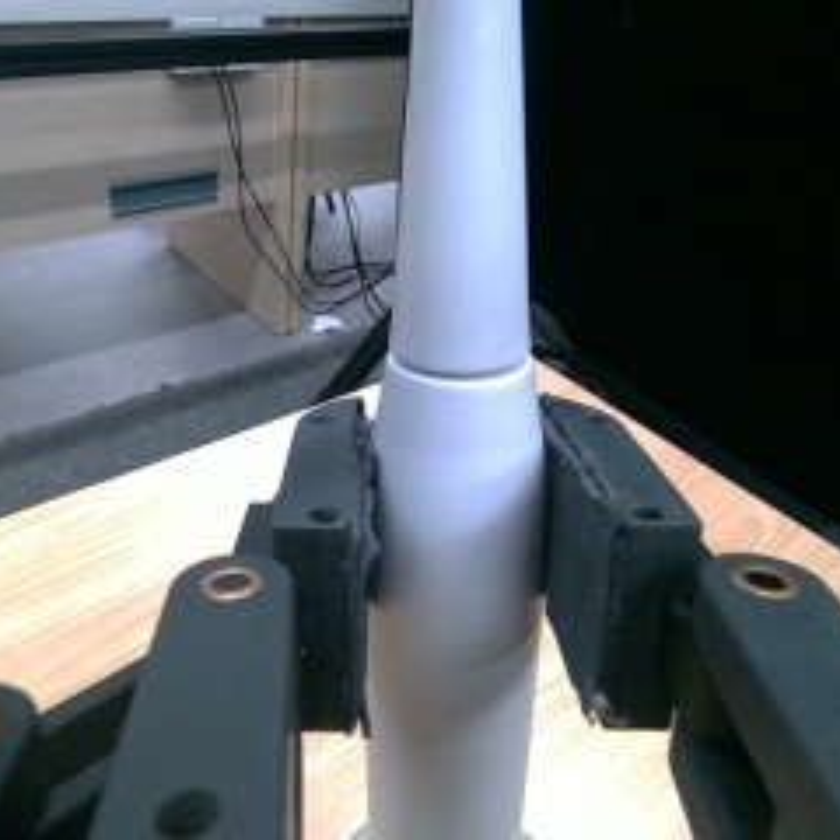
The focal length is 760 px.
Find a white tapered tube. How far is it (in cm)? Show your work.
Location: (456, 603)
Edges: (379, 417), (536, 422)
Size in the image = sqrt((536 - 379)**2 + (422 - 417)**2) = 157 px
Actual size ~ 1.9 cm
Depth = focal length * actual size / size in the image = 760 * 1.9 / 157 = 9.2 cm
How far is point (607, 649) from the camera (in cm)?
7.8
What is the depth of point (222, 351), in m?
1.645
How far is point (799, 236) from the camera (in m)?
0.808
